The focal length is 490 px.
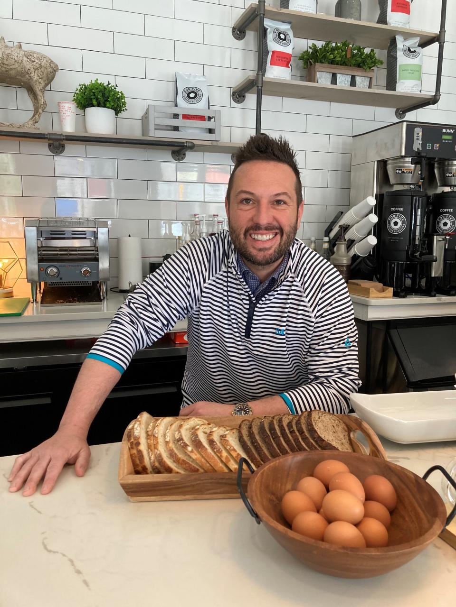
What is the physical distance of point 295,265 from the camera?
1471 mm

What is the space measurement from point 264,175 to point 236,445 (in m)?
0.83

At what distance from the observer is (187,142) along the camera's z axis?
8.17 feet

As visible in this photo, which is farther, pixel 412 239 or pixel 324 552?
pixel 412 239

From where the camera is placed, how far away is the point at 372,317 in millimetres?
2443

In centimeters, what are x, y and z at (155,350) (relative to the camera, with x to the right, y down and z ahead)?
(-33, 21, 221)

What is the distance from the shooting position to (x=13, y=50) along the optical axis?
7.45 feet

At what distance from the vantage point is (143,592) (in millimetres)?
615

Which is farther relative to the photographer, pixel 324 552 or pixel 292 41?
pixel 292 41

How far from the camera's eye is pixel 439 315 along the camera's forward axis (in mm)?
2547

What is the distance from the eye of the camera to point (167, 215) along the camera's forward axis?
282 cm

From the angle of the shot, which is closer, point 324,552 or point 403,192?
point 324,552

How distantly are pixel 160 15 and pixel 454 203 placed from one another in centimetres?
188

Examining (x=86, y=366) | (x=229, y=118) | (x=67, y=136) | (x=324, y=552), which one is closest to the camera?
(x=324, y=552)

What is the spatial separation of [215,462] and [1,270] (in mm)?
2054

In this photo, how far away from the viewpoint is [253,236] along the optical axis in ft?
4.69

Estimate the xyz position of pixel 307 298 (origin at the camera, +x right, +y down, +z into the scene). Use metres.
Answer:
(0.23, -0.02, 1.41)

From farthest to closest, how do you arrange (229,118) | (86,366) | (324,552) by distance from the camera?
(229,118)
(86,366)
(324,552)

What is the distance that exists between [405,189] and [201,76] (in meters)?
1.28

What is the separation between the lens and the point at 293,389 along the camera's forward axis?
4.34 ft

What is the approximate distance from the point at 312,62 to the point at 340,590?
2811 mm

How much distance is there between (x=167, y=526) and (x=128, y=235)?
2178 millimetres

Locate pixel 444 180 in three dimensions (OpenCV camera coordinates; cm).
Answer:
(120, -68, 271)
